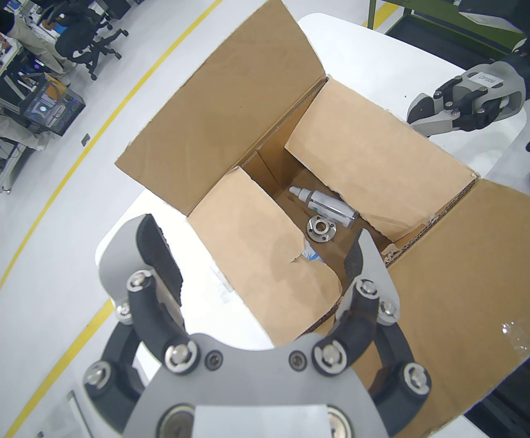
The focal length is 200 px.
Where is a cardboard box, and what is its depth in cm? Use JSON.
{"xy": [258, 122], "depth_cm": 29.5}
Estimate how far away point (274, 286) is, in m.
0.249
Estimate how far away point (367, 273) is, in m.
0.091
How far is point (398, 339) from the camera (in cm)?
7.4
